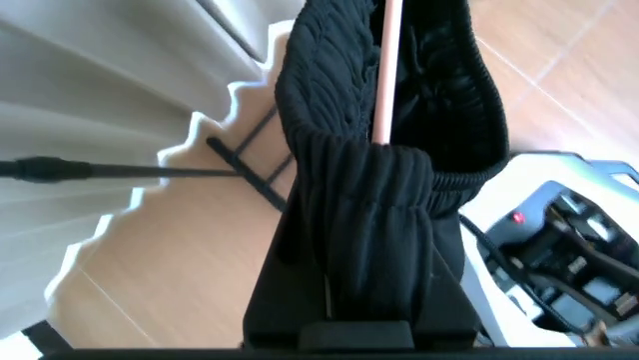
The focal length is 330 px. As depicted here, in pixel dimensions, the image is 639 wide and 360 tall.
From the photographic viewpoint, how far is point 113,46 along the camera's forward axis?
697mm

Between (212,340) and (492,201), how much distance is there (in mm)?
1136

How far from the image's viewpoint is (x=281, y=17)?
116.3cm

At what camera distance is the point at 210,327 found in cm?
127.8

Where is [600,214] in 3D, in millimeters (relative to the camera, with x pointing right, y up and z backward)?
(762, -92, -861)

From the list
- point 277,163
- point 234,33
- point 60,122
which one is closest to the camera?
point 60,122

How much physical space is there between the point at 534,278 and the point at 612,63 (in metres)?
0.79

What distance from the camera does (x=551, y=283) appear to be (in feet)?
2.75

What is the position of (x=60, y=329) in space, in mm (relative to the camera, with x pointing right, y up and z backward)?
(-1105, -643, -1387)

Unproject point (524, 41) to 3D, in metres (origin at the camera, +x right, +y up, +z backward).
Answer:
(0.713, 0.476, -1.102)

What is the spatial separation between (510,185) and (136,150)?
1.14 m

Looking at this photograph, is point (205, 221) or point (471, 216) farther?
point (205, 221)

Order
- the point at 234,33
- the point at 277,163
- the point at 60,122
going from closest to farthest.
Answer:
the point at 60,122
the point at 234,33
the point at 277,163

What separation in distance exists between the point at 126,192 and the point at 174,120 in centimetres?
35.5

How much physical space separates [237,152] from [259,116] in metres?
0.16

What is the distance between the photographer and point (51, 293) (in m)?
1.35

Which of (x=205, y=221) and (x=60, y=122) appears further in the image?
(x=205, y=221)

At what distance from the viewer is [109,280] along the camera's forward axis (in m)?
1.35

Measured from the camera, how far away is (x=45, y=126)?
2.307ft

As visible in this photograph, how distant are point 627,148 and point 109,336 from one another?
2067 mm

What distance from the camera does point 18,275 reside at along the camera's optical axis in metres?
1.08

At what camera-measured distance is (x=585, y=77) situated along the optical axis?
107.8 cm

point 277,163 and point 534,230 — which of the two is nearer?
point 534,230
